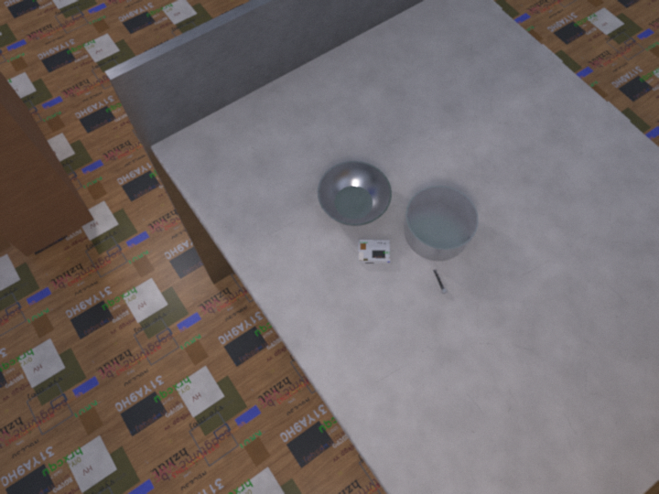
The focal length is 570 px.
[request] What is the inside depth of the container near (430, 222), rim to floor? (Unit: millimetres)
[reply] approximately 48 millimetres
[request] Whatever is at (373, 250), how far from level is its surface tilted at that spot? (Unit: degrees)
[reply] approximately 0 degrees
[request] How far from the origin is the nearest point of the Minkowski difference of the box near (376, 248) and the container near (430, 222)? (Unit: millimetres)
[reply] approximately 28 millimetres
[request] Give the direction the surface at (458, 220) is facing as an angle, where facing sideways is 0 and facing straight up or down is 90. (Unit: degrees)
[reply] approximately 89 degrees
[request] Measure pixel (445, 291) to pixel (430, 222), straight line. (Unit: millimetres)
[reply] approximately 127 millimetres
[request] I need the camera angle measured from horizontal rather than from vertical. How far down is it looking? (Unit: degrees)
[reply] approximately 65 degrees
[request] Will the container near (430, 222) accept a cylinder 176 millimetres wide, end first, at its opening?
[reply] no
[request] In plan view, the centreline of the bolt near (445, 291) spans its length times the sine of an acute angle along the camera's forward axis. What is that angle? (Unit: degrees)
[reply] approximately 72 degrees
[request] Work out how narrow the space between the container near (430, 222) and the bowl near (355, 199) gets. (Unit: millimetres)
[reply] approximately 29 millimetres
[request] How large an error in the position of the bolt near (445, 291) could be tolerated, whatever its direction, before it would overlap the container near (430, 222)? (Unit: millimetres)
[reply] approximately 16 millimetres
